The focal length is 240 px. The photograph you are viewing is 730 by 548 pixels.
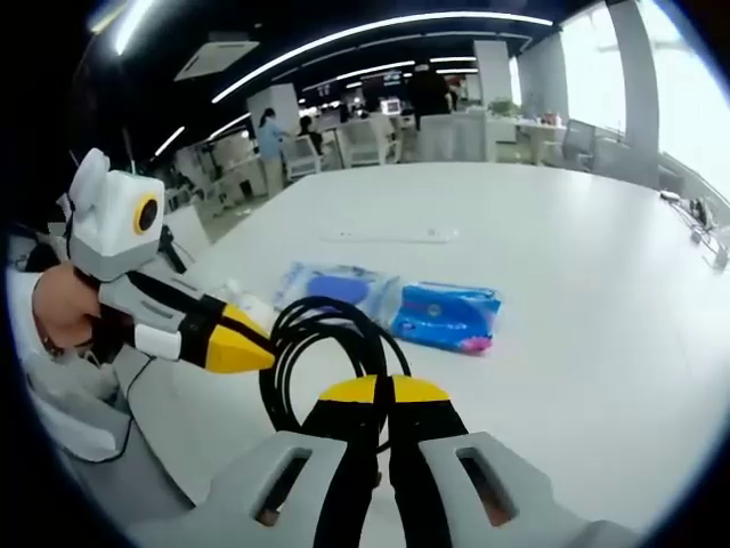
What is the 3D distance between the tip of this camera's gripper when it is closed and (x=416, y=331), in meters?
0.17

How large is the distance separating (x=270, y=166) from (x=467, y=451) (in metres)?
3.89

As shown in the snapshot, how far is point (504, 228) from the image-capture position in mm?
452

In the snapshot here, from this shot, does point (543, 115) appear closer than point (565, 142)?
No

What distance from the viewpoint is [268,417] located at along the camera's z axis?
0.23 m

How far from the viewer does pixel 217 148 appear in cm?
383.9

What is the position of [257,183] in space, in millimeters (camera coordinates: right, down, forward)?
(-2234, -1534, 3885)

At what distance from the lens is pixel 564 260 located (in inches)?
13.40

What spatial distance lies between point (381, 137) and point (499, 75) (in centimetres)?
405.8

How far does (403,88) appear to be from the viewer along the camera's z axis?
2.63m

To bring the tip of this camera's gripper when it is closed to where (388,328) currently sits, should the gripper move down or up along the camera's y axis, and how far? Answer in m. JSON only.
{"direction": "down", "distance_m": 0.025}

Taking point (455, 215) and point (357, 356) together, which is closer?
point (357, 356)

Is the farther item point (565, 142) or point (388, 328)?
point (565, 142)

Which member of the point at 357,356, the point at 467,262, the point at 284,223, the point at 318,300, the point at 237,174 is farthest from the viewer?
the point at 237,174

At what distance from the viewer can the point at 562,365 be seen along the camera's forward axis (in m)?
0.21

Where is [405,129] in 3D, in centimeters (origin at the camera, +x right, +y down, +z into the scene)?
(35.9, -177.9, 277.6)

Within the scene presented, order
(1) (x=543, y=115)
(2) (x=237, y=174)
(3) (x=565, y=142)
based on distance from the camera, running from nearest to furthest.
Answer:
(3) (x=565, y=142) < (1) (x=543, y=115) < (2) (x=237, y=174)

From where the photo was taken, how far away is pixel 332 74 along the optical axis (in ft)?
12.83

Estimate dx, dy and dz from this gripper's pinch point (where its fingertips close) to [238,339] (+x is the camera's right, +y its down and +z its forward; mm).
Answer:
(-100, -8, 3)

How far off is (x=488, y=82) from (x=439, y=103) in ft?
11.56

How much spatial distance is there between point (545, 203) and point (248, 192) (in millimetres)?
4883

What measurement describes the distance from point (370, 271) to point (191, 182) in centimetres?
538.8

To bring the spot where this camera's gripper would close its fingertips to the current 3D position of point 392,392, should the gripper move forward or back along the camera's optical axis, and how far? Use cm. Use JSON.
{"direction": "back", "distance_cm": 3.9}

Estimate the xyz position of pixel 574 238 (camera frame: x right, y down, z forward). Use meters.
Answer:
(0.414, -0.059, 0.382)

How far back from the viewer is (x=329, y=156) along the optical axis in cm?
301.6

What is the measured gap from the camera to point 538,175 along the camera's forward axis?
68.6cm

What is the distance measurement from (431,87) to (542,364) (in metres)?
2.60
